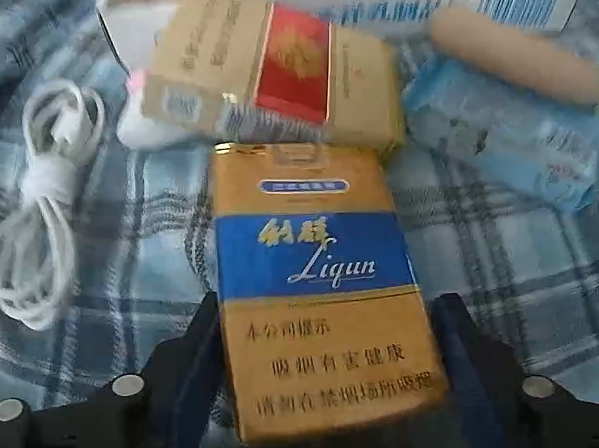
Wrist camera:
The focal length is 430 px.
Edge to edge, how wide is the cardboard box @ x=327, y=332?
Approximately 5.0 cm
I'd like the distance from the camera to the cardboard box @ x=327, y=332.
Approximately 10.0 cm
